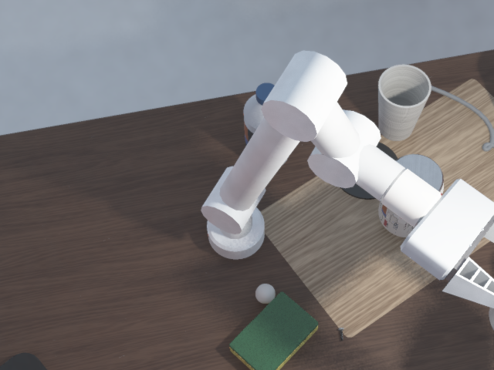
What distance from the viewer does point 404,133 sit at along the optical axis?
1341 mm

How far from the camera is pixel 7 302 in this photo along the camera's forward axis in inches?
49.40

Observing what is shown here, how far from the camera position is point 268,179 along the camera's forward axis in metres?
1.066

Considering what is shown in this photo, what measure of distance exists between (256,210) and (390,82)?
0.277 m

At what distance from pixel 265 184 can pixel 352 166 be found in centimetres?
12.5

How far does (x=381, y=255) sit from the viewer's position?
1273 mm

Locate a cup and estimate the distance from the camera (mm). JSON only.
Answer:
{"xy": [401, 92], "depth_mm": 1343}

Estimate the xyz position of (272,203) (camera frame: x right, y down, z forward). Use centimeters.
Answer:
(3.8, 2.7, 131.8)

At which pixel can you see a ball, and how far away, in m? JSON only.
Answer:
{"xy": [265, 294], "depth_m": 1.222}

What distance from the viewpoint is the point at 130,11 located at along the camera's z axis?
2537 millimetres

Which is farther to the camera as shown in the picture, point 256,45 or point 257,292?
point 256,45

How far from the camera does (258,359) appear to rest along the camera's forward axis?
46.49 inches

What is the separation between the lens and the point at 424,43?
245.5cm

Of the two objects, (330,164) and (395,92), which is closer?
(330,164)

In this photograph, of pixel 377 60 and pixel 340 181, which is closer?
pixel 340 181

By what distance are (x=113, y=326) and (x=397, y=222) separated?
0.421m

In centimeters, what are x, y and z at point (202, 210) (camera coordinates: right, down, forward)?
(-5.9, 3.5, 119.2)

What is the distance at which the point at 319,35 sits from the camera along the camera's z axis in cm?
247.9

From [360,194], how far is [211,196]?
252 mm
